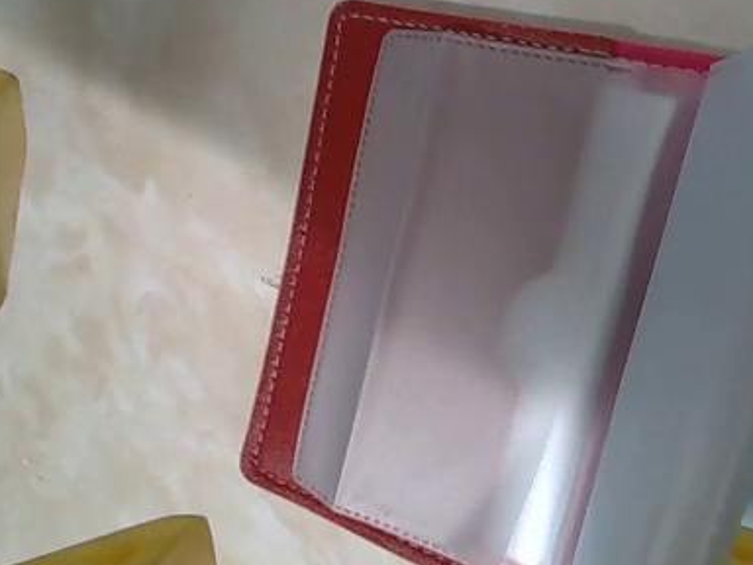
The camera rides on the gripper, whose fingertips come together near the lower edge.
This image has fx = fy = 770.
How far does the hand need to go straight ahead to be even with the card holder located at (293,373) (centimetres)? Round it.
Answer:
8
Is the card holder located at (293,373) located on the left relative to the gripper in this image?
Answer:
yes
